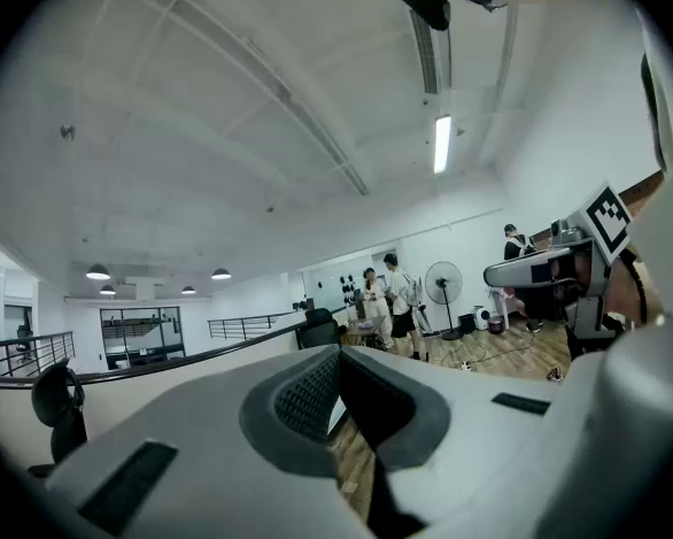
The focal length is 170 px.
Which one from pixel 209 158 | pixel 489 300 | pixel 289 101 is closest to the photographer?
pixel 289 101

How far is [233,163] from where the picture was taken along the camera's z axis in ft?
7.846

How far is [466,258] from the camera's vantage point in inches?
120.65

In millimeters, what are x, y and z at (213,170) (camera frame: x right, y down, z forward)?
(-2161, -1696, 2381)

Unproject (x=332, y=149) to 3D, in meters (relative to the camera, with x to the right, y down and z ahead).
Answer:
(-0.070, -1.936, 2.452)

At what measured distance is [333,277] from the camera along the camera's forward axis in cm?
631.7

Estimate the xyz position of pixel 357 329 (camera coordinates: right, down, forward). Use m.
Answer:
(0.301, 0.855, 2.402)

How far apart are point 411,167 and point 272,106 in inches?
114.89

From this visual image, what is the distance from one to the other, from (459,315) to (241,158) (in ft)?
16.342

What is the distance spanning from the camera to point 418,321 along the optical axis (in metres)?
2.332

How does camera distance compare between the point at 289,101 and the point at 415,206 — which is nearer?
the point at 289,101

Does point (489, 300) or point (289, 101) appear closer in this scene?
point (289, 101)

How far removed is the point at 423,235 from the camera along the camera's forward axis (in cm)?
346.3

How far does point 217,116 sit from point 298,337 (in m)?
2.918

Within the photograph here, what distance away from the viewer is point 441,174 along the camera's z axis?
318.2 centimetres

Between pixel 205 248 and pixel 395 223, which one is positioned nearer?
pixel 395 223

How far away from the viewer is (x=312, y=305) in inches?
187.27

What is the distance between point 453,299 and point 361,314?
2.002m

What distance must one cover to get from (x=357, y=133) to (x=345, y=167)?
0.681 meters

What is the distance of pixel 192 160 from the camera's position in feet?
6.585

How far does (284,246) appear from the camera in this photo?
4.892 m

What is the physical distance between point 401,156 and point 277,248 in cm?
402.0

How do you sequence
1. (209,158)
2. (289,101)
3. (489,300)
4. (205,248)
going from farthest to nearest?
(205,248)
(489,300)
(209,158)
(289,101)
